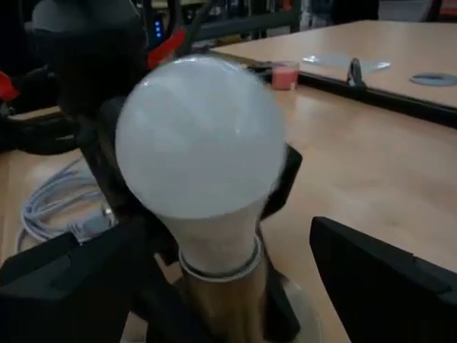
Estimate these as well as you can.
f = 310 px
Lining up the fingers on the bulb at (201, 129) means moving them 0.009 metres left and 0.037 metres up.
